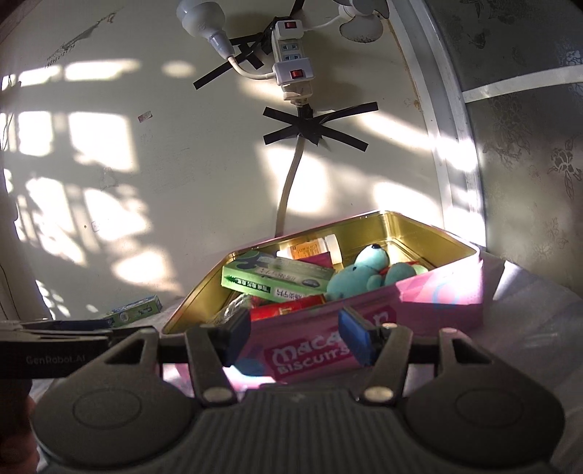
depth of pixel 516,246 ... 39.4 centimeters
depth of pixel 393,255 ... 44.6 centimeters
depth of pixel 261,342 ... 20.7 centimeters
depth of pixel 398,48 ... 44.4 centimeters
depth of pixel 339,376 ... 21.4 centimeters
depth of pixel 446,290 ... 19.7 centimeters
